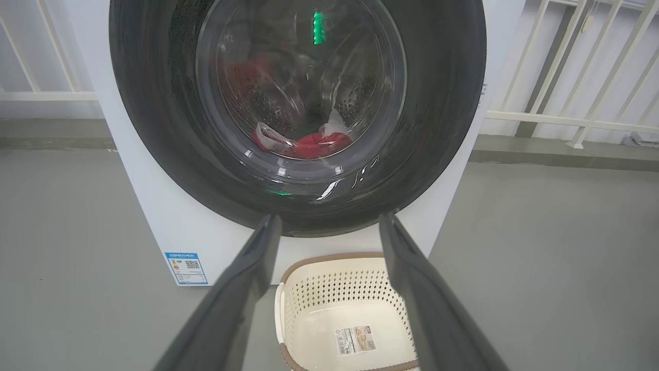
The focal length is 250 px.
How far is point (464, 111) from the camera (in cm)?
35.1
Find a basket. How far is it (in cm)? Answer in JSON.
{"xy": [342, 323], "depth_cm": 56.3}
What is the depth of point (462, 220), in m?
0.893
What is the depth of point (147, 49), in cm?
30.7
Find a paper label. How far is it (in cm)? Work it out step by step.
Pixel: (356, 341)
Opposite edges: (336, 343), (372, 337)
Size in the image = √((372 − 336)² + (343 − 337)²) = 36 px
Actual size ≈ 7.8 cm
Depth = focal length × actual size / size in the image = 250 × 7.8 / 36 = 54.2 cm
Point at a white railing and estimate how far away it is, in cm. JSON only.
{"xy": [587, 122], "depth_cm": 129.0}
